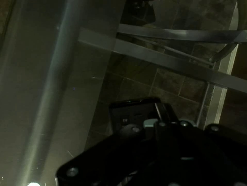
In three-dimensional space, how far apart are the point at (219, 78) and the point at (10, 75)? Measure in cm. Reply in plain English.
Approximately 23.3 cm.
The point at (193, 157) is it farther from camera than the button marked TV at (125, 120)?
no
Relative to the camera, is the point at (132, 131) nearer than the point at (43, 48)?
yes
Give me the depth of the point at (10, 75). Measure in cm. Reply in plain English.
That's 18.7 cm.
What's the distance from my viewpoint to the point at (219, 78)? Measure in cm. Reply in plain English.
23.1 cm from the camera.
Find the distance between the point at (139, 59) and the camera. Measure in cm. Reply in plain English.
Looks like 21.6 cm.
